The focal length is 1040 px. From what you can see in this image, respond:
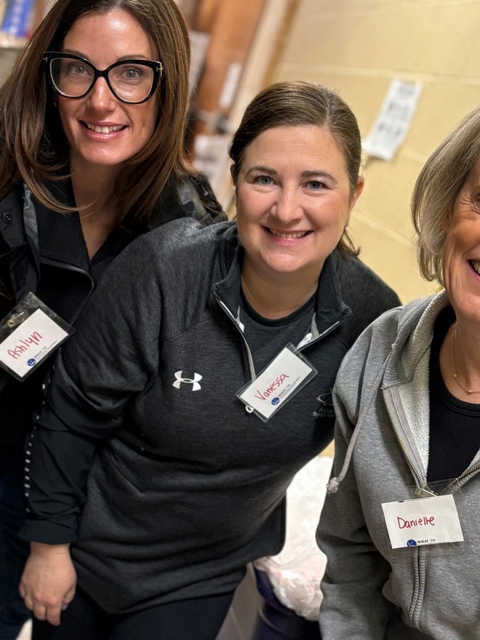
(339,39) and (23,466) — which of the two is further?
(339,39)

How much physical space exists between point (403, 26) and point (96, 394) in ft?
10.0

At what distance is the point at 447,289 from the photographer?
150 cm

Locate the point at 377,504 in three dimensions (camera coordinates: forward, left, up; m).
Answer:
(1.55, -0.21, -0.28)

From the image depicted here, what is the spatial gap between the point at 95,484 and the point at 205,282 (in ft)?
1.33

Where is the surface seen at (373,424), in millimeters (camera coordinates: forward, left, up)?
(1600, -206, -163)

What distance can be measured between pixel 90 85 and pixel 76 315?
38 centimetres

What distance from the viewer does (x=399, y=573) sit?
5.08 ft

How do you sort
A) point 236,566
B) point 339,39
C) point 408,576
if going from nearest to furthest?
point 408,576
point 236,566
point 339,39

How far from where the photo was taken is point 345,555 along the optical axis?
1.70 meters

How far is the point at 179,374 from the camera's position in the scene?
5.58 ft

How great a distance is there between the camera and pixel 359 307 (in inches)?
70.1

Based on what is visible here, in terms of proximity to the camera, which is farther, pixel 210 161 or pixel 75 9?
pixel 210 161

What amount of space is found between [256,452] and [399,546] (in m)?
0.32

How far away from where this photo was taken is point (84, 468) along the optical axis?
5.87ft

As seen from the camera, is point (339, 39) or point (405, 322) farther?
point (339, 39)

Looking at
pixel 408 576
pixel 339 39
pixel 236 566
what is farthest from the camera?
pixel 339 39

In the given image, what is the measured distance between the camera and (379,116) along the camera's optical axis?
4.28m

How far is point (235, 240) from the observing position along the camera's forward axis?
174 cm

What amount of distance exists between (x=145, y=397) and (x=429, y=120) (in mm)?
2310

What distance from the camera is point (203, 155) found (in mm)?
7983

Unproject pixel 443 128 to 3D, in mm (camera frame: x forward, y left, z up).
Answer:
(3585, -677, 630)

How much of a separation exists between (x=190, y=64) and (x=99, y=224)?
32 cm
